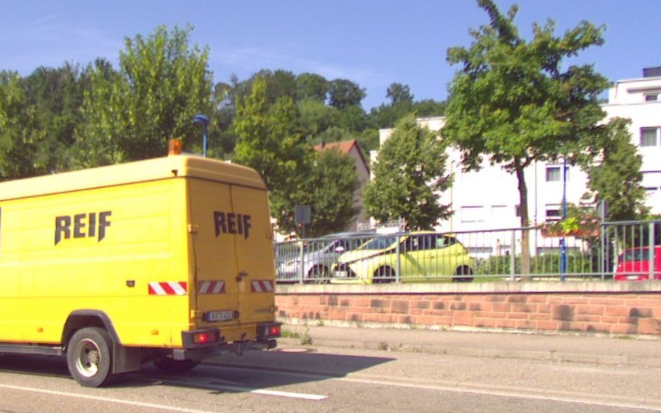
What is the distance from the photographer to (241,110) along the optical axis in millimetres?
27240

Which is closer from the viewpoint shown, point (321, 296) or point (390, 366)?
point (390, 366)

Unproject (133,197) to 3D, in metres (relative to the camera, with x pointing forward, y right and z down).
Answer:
(9.12, -2.35, -0.11)

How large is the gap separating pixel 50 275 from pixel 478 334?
28.8 ft

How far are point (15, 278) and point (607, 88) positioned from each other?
13278 mm

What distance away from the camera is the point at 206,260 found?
894 cm

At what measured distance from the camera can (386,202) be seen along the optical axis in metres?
40.2

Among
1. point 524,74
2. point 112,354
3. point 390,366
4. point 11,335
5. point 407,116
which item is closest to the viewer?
point 112,354

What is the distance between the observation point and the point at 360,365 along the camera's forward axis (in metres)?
11.7

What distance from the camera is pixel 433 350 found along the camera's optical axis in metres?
13.2

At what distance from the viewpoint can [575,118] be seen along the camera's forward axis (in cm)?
1782

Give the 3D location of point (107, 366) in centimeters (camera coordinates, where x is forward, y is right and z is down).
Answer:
(908, -269, 190)

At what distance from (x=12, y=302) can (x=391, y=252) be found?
8.94 metres

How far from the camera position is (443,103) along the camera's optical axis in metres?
17.3

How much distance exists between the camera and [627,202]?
4721cm

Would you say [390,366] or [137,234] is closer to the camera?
[137,234]

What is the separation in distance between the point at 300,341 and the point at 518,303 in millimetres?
4223

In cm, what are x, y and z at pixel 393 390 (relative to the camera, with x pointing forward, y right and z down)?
(939, 72, 213)

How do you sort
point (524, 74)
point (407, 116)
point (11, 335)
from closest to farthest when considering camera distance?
point (11, 335) → point (524, 74) → point (407, 116)

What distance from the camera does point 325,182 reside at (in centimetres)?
5173

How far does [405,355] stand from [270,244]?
361cm

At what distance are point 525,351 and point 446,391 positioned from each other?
3.54m

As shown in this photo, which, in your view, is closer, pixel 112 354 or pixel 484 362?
pixel 112 354
